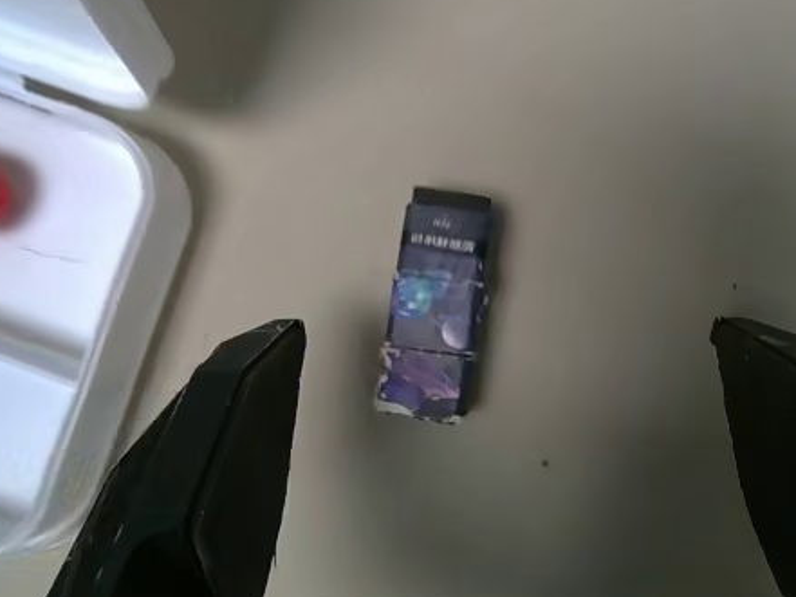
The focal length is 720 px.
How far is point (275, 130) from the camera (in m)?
0.146
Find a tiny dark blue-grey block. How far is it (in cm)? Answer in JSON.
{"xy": [437, 307], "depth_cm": 13.1}
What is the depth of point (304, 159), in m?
0.144
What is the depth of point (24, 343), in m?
0.142
